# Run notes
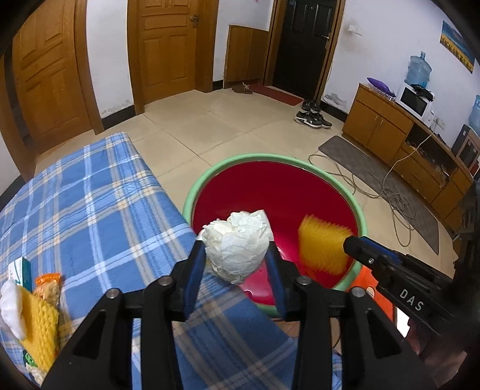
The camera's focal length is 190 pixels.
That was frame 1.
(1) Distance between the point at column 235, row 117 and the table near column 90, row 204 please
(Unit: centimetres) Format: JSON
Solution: {"estimate_cm": 152}
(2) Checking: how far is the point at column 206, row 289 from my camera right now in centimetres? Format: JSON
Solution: {"estimate_cm": 14}
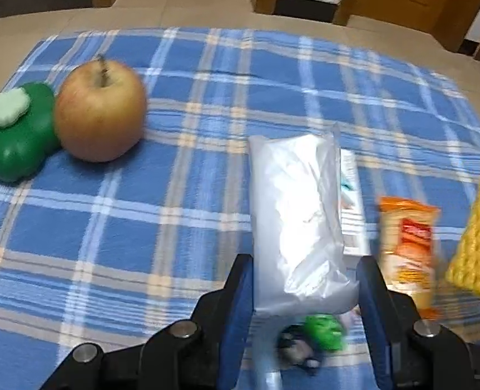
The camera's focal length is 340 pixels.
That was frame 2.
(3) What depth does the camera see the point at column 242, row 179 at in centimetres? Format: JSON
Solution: {"estimate_cm": 24}
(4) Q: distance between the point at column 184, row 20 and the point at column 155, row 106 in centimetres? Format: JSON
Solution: {"estimate_cm": 146}
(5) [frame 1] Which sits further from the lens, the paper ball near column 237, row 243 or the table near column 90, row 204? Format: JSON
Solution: {"estimate": "table"}
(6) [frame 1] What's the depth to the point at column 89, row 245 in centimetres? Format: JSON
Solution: {"estimate_cm": 15}
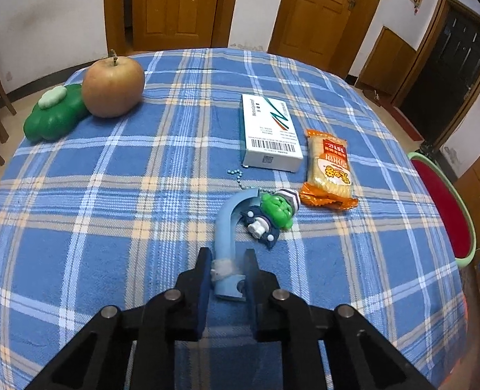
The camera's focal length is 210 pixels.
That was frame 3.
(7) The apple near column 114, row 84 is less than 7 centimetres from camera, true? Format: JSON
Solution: {"estimate": false}
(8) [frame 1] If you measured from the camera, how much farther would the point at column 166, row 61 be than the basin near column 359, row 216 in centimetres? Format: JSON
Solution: {"estimate_cm": 126}
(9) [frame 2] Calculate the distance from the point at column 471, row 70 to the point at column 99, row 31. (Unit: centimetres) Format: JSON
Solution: {"estimate_cm": 225}
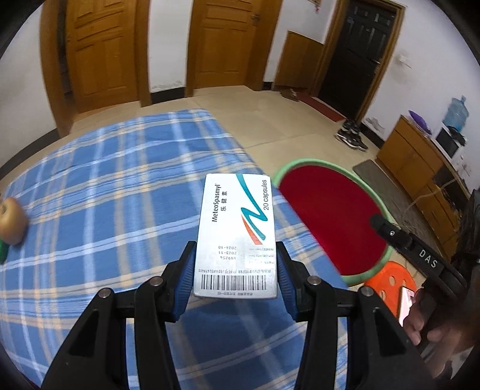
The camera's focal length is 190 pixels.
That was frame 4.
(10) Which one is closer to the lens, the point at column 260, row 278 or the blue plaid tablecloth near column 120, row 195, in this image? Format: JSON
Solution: {"estimate": "point at column 260, row 278"}
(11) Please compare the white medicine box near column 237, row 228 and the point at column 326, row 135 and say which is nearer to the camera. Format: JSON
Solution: {"estimate": "white medicine box near column 237, row 228"}
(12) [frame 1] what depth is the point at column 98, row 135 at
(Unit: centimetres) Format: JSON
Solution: {"estimate_cm": 124}
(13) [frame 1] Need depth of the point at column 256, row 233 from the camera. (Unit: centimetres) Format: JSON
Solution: {"estimate_cm": 10}
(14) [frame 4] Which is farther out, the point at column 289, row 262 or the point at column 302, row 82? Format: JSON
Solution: {"estimate": "point at column 302, row 82"}
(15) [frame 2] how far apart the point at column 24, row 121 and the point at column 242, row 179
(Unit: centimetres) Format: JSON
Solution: {"estimate_cm": 17}
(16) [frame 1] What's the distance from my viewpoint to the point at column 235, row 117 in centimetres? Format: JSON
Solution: {"estimate_cm": 151}
